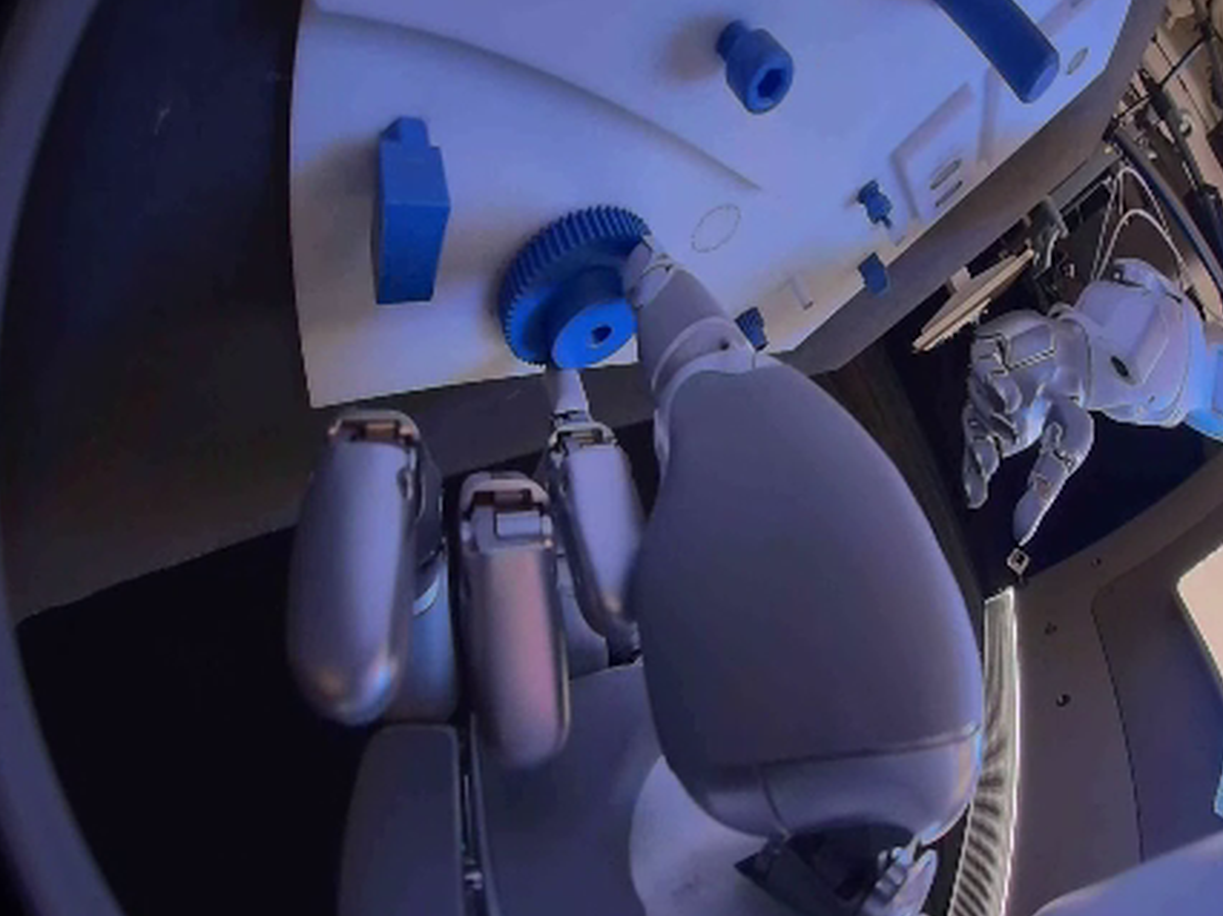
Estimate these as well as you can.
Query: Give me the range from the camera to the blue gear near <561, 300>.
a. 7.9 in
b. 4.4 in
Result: b
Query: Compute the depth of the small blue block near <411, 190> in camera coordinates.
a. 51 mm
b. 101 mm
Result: a
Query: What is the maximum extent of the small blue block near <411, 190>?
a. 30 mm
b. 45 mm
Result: a
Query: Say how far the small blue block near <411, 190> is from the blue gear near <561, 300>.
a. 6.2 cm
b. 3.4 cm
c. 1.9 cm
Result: a
